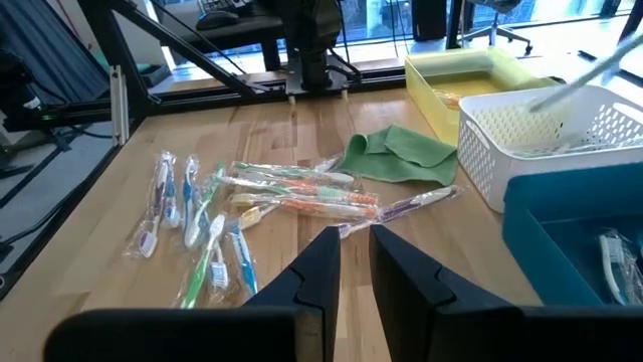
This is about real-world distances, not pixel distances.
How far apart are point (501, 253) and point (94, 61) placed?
11.294 feet

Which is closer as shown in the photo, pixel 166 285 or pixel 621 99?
pixel 166 285

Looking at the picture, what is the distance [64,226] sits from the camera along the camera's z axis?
0.421 m

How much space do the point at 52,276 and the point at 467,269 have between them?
17.62 inches

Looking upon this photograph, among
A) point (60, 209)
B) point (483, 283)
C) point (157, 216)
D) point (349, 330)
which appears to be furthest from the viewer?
point (60, 209)

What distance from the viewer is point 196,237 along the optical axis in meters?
0.373

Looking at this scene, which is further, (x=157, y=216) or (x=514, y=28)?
(x=514, y=28)

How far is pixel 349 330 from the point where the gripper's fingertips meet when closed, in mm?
209

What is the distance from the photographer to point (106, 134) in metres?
0.674

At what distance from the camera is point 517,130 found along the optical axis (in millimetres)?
454

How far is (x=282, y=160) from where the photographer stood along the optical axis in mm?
501

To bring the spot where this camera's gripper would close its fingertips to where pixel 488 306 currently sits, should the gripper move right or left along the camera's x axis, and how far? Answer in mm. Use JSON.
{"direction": "right", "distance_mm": 17}

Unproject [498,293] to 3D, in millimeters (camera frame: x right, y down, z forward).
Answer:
(159, 104, 301)

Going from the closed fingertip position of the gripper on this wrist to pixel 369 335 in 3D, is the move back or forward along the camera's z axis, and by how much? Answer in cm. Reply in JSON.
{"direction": "forward", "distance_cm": 17.1}

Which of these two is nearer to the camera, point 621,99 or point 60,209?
point 621,99

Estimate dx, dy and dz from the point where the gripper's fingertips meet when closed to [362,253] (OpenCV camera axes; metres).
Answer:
(0.026, 0.060, 0.239)

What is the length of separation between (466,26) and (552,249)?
12.178 ft

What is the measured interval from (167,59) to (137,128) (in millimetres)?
3000

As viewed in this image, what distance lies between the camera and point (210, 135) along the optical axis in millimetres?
582

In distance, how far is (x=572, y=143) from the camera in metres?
0.453

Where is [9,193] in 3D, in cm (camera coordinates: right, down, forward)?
(-197.3, 8.0, 199.6)

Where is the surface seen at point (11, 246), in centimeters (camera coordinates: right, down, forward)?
(-38.5, 8.0, 39.2)

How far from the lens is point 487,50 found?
0.655 m

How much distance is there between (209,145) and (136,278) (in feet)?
0.868

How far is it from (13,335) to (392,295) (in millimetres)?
405

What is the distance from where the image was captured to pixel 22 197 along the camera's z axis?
6.555ft

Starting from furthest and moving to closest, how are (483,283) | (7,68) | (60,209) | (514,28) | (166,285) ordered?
(514,28)
(7,68)
(60,209)
(166,285)
(483,283)
